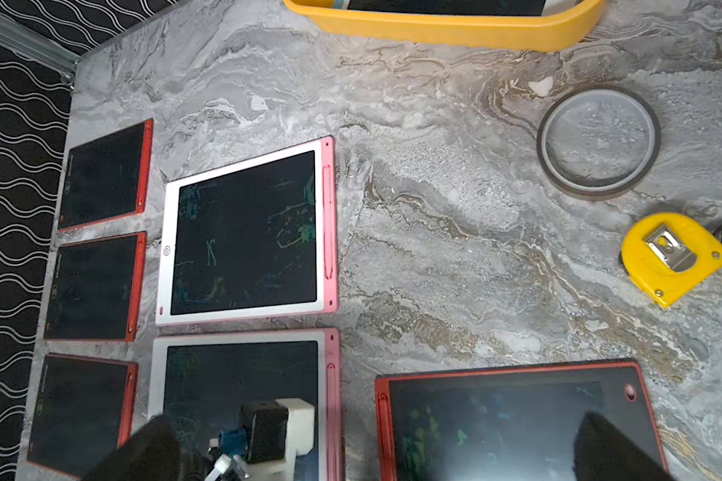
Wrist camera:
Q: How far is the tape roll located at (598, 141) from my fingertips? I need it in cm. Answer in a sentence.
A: The straight-line distance between the gripper tips and the tape roll located at (598, 141) is 34.1 centimeters.
